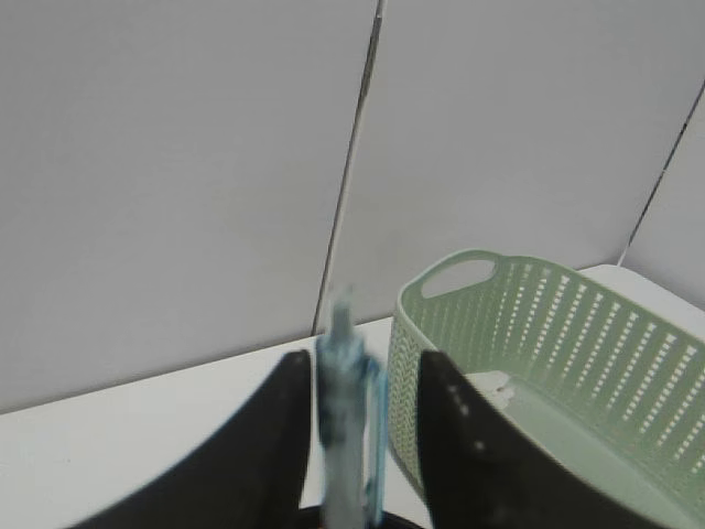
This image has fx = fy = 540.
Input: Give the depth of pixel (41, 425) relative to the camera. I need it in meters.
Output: Around 0.280 meters.
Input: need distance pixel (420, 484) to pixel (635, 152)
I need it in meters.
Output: Around 0.401 meters.
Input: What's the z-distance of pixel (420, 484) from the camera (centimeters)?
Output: Around 28.6 centimeters.
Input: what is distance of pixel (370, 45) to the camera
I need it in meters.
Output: Around 0.310 meters.
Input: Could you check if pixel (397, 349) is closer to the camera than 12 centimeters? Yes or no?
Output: No.
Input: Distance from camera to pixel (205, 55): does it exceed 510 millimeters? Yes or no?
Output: No.
